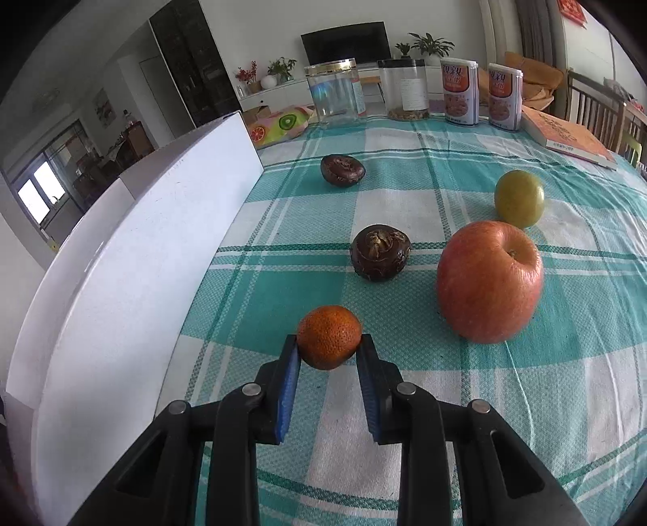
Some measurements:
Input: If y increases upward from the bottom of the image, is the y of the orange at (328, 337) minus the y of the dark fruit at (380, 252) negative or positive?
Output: negative
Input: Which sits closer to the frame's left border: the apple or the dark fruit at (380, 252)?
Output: the dark fruit
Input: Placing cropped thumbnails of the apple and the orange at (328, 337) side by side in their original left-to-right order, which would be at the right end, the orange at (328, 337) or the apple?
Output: the apple
